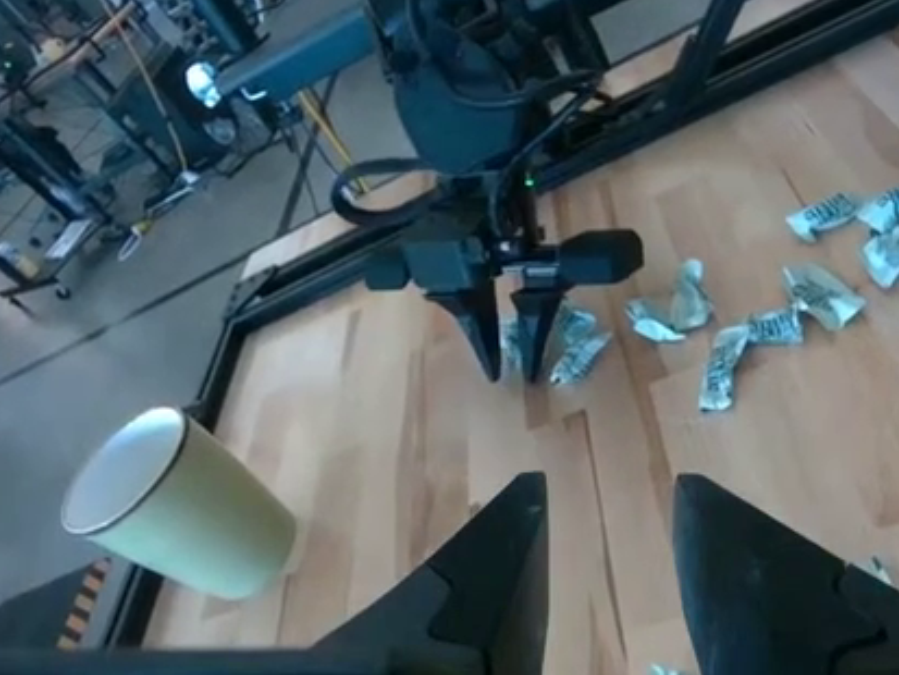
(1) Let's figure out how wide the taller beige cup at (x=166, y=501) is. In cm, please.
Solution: Around 8.9 centimeters across.
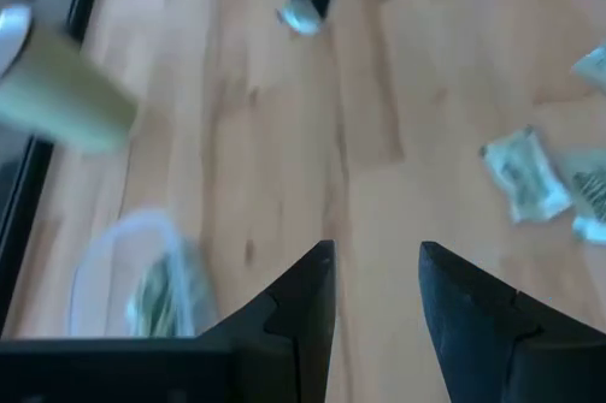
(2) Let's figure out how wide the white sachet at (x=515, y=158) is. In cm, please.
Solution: Around 3.0 centimeters across.
